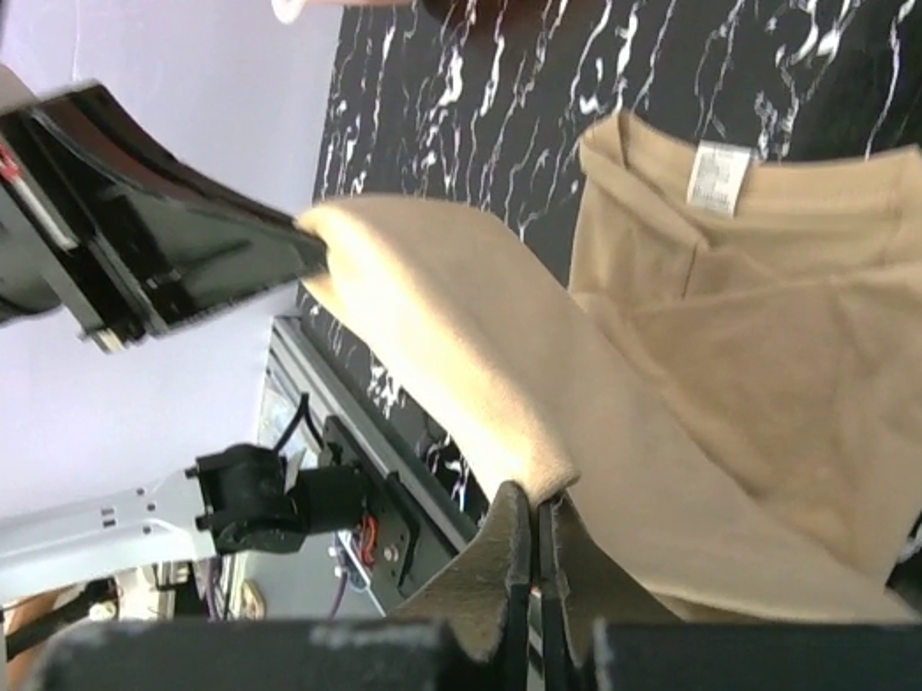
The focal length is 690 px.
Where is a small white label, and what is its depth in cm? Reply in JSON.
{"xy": [720, 170], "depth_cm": 33.6}
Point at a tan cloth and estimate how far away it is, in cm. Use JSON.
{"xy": [817, 332], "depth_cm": 30.6}
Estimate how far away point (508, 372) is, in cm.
16.7
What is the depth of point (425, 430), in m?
0.58
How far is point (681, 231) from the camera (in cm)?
35.0
